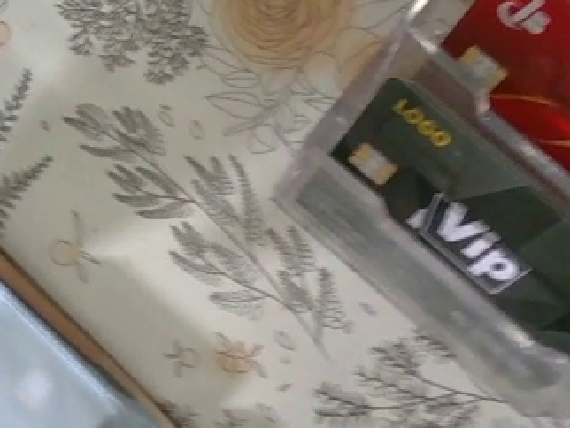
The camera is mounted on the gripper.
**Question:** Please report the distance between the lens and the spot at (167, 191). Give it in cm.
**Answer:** About 21.6 cm from the camera.

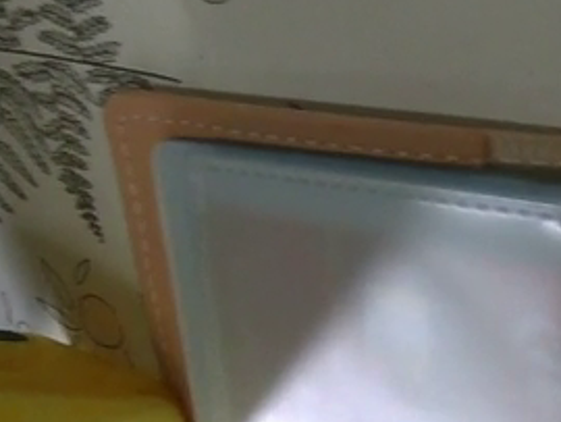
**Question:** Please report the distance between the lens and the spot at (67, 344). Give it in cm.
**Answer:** About 15.1 cm from the camera.

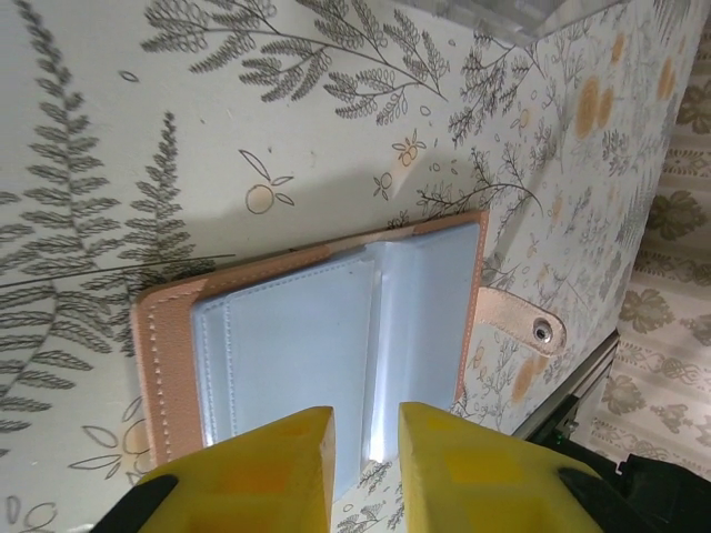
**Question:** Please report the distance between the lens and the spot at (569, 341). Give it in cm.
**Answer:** About 42.4 cm from the camera.

